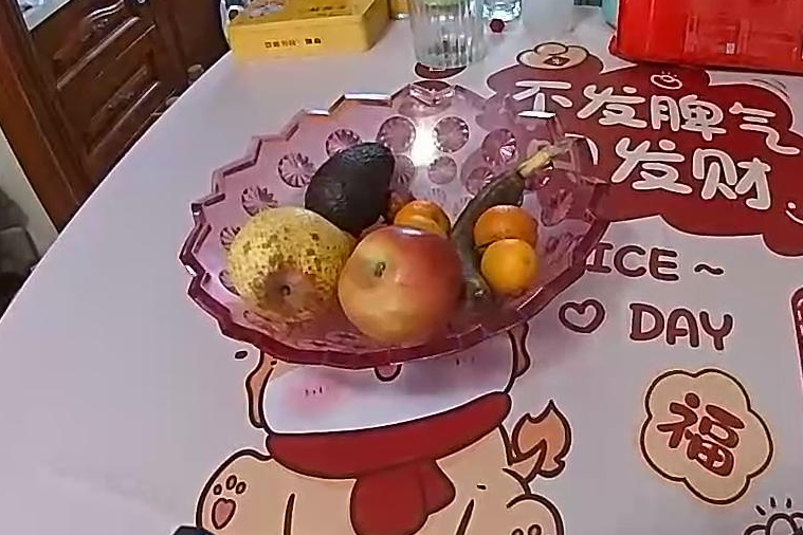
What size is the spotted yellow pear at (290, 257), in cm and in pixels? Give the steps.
Actual span ~ 6.5 cm
Edges: (260, 312), (315, 213)
Span in pixels = sqrt((315 - 260)**2 + (312 - 213)**2) = 113 px
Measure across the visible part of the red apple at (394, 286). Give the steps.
Actual span ~ 6.9 cm
Edges: (338, 276), (460, 298)
Span in pixels = sqrt((460 - 338)**2 + (298 - 276)**2) = 124 px
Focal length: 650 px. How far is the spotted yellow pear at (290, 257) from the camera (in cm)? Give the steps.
Depth = focal length * actual span / span in pixels = 650 * 6.5 / 113 = 37.4 cm
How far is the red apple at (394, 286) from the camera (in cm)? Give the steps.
Depth = focal length * actual span / span in pixels = 650 * 6.9 / 124 = 36.2 cm
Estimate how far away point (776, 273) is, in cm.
44.9
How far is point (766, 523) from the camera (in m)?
0.33
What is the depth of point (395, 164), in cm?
49.5
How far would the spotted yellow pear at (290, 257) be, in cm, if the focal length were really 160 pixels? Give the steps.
Depth = focal length * actual span / span in pixels = 160 * 6.5 / 113 = 9.2 cm
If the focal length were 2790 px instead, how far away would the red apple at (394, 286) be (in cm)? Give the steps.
Depth = focal length * actual span / span in pixels = 2790 * 6.9 / 124 = 155.2 cm
